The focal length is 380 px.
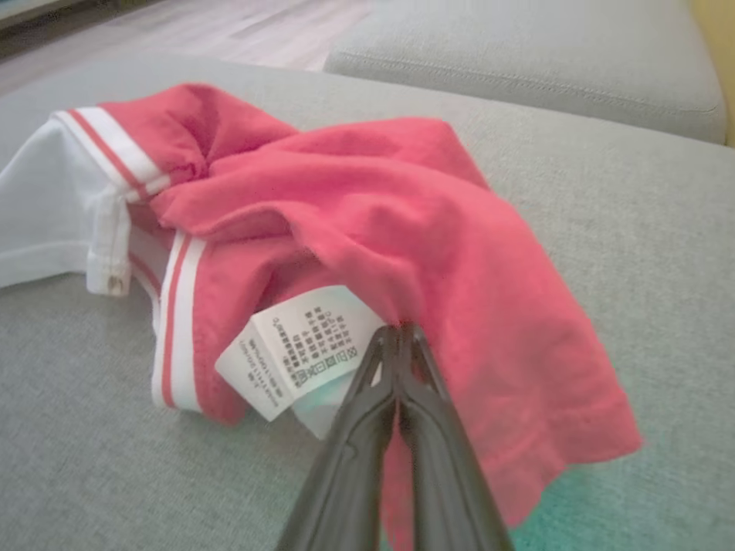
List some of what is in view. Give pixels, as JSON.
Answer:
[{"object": "garment", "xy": [377, 230]}]

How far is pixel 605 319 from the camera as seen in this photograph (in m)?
0.164

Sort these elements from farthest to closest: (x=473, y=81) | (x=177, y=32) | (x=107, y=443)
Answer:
1. (x=177, y=32)
2. (x=473, y=81)
3. (x=107, y=443)

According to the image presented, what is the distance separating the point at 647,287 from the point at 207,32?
2.120 meters

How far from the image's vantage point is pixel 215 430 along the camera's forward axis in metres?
0.150

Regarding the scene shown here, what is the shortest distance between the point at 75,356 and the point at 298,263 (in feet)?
0.434

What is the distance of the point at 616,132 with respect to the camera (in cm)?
29.5

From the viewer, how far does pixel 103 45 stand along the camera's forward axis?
1735 millimetres

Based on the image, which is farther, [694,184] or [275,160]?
[694,184]

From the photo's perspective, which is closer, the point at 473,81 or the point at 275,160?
the point at 275,160

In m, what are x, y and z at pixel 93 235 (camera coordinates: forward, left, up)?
(0.172, 0.118, 0.017)

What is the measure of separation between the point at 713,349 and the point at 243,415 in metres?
0.201

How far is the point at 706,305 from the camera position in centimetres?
16.5

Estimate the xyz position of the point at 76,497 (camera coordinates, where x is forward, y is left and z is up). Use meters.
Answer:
(0.142, 0.112, -0.085)

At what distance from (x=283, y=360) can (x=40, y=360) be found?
15.3 cm

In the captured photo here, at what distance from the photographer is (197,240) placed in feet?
0.474

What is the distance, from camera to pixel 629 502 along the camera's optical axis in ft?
0.385

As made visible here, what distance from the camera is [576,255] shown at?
191 millimetres
